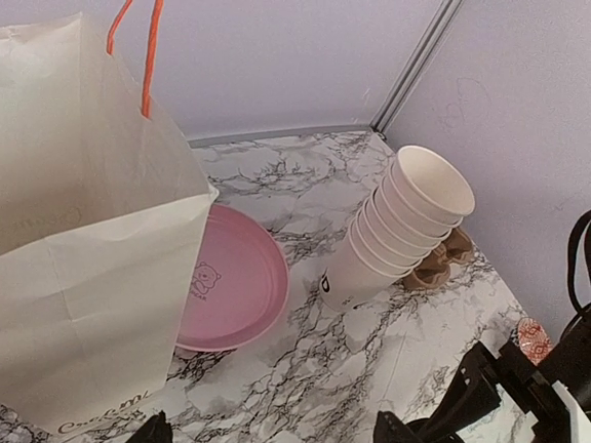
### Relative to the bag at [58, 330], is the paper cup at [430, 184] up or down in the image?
up

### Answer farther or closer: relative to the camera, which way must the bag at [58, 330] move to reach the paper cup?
farther

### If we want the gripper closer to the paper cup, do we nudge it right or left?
right

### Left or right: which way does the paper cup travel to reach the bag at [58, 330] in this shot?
left

